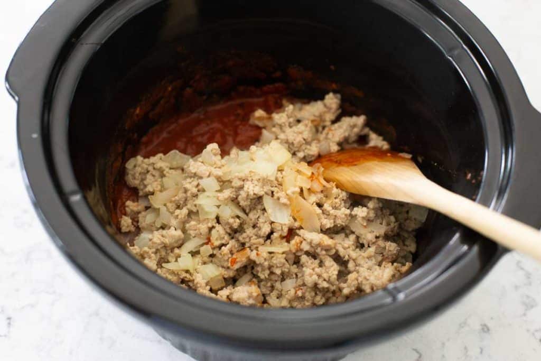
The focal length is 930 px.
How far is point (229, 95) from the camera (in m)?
0.632
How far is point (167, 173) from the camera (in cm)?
57.8
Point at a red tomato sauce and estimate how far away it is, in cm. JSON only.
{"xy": [199, 136], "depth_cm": 61.6}
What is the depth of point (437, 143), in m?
0.560
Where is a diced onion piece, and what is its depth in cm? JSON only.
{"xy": [305, 213], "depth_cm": 54.3}
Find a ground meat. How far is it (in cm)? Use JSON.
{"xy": [269, 216], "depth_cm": 53.9}
